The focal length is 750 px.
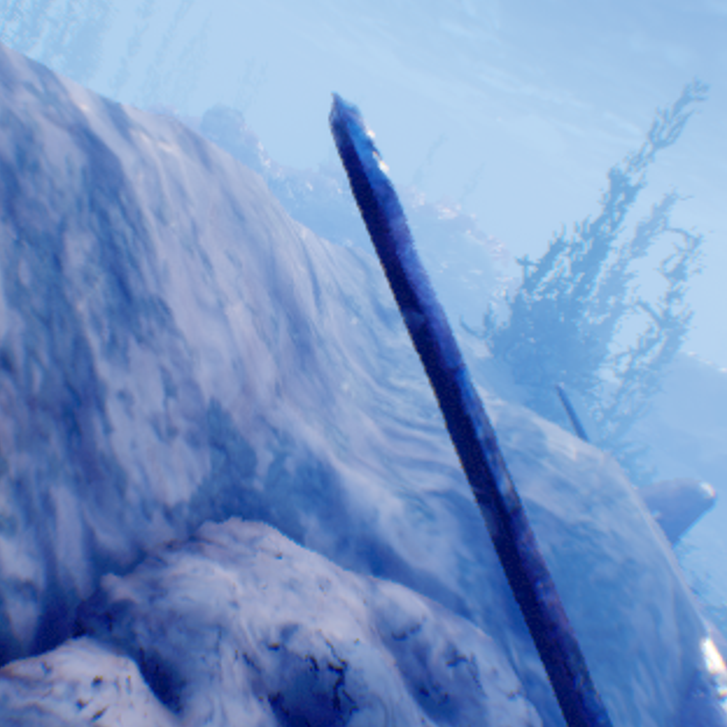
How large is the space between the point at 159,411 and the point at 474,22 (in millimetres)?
34189

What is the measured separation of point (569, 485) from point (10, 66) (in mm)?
6820

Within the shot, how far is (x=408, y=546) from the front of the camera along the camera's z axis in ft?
21.6

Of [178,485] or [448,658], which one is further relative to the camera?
[448,658]

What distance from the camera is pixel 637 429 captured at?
2511 cm

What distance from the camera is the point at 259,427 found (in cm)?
627

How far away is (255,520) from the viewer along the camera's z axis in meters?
5.67

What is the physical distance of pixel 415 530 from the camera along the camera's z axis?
6.76 metres

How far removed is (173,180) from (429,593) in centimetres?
402

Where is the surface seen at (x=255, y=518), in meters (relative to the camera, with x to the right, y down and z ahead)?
(-0.85, 1.13, 5.72)

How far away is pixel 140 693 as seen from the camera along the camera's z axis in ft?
12.1

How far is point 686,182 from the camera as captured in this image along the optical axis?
46056mm

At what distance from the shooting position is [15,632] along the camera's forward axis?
378cm

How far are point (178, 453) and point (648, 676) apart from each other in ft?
16.2

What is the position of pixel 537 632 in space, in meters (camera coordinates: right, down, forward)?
(0.85, 1.33, 4.09)

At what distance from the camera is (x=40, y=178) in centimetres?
444

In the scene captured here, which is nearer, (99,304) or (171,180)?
(99,304)

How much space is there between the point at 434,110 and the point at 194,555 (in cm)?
6911

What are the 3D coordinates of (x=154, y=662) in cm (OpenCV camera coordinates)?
(-112, 155, 404)

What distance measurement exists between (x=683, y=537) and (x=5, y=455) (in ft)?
60.8

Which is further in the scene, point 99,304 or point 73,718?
point 99,304

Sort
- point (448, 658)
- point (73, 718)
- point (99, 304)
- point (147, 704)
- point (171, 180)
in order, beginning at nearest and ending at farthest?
point (73, 718)
point (147, 704)
point (99, 304)
point (448, 658)
point (171, 180)

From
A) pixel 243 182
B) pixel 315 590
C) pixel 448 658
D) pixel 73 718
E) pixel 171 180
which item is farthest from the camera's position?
pixel 243 182
